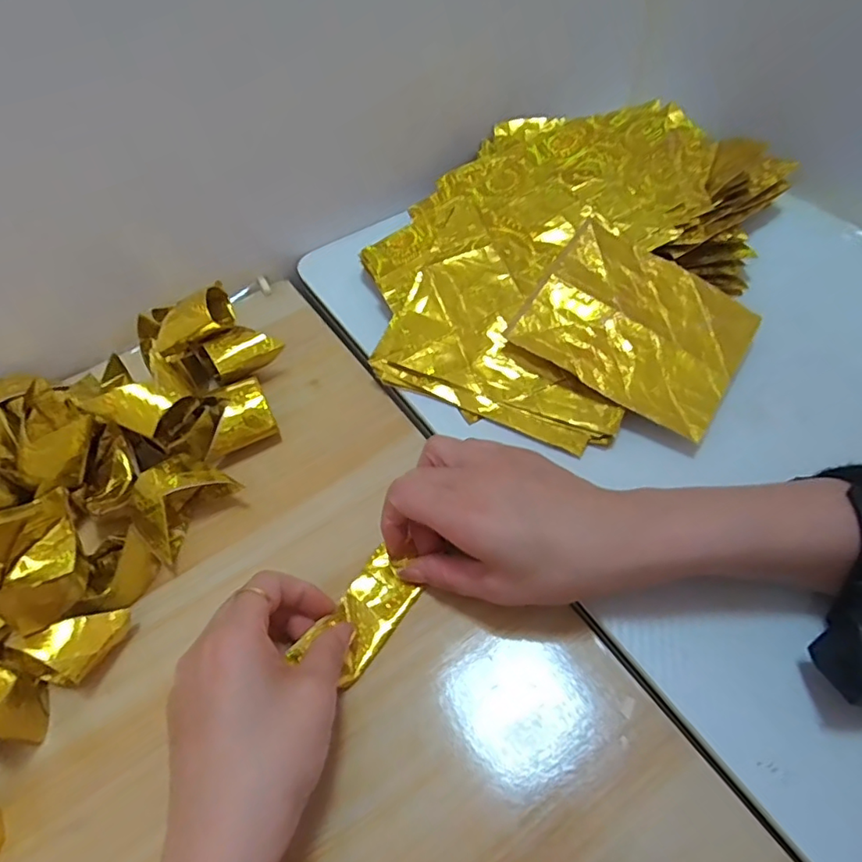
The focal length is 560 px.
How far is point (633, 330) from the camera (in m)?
0.355
